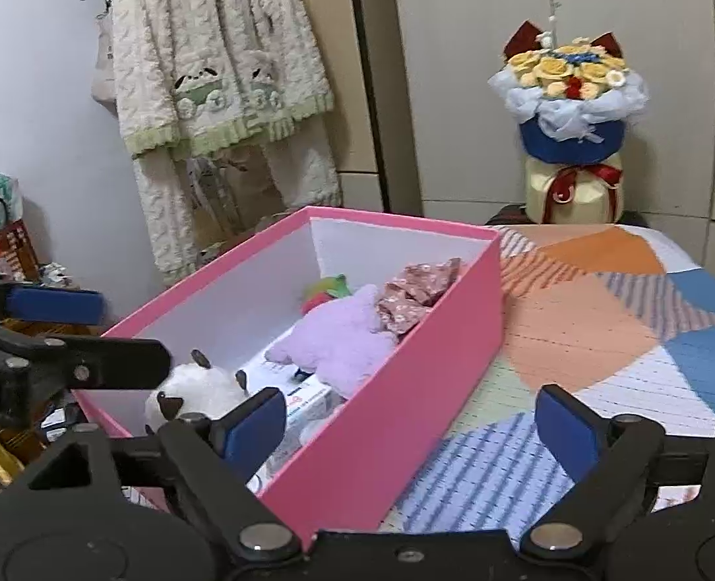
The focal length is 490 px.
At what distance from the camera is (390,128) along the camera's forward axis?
1250 millimetres

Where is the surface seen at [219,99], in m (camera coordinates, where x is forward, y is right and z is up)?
(1.042, -0.324, 0.434)

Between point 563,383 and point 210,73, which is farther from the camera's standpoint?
point 210,73

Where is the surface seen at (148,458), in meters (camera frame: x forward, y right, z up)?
(0.087, -0.042, -0.033)

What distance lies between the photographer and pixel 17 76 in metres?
1.15

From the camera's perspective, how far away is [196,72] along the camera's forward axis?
988mm

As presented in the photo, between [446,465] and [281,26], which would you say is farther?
[281,26]

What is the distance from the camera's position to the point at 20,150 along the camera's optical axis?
1.22 metres

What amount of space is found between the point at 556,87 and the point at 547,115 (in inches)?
2.02

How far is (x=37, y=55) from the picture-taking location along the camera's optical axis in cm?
117.5

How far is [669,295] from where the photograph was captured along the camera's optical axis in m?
0.44

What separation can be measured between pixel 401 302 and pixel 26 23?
5.082 ft

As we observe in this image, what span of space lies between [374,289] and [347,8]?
1.05m

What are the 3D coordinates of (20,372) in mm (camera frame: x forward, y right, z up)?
(111, -93, -22)

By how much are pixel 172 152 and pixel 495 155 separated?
2.458 feet

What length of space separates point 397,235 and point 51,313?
293mm

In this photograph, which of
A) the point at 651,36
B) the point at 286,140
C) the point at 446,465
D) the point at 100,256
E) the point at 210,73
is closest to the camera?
the point at 446,465

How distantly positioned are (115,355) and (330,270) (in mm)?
354

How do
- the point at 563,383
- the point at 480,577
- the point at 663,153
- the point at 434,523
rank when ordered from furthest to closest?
1. the point at 663,153
2. the point at 563,383
3. the point at 434,523
4. the point at 480,577

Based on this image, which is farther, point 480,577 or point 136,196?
point 136,196

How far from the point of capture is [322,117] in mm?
1373

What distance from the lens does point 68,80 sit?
1294 mm

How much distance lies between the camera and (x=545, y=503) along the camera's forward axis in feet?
0.91
